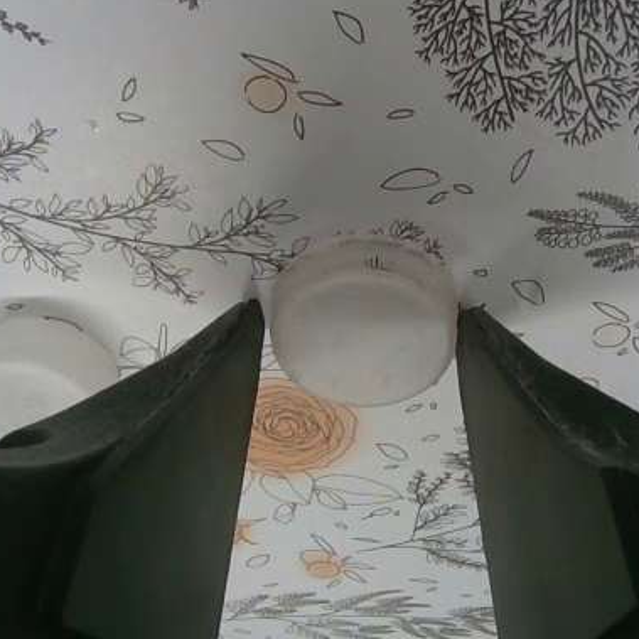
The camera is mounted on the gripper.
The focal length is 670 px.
Q: The whitish cap less wide than 6 centimetres?
A: Yes
Q: How far away does the whitish cap sit from the point where this was shot (cm)? Tell me briefly.
A: In camera coordinates, the whitish cap has a depth of 13.3 centimetres.
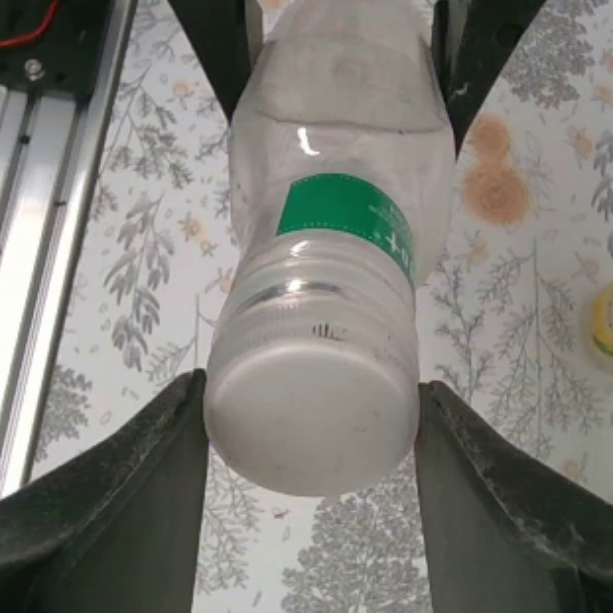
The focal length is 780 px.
Q: How far away does the slim bottle sit from the point where this was shot (cm)? Tell me briefly.
A: In camera coordinates, the slim bottle has a depth of 19.4 centimetres.
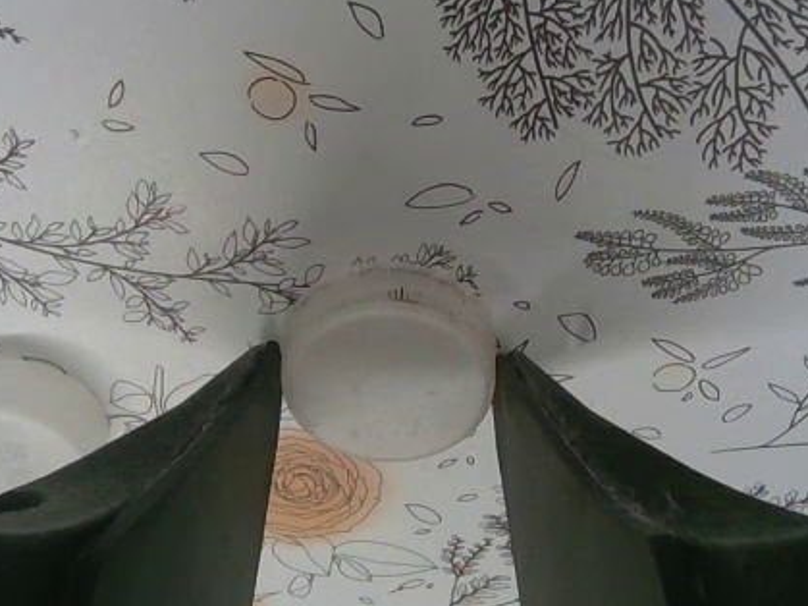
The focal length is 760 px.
Q: How far away does the whitish bottle cap sit from the point where this was shot (cm)? Tell me briefly.
A: In camera coordinates, the whitish bottle cap has a depth of 13.4 centimetres.
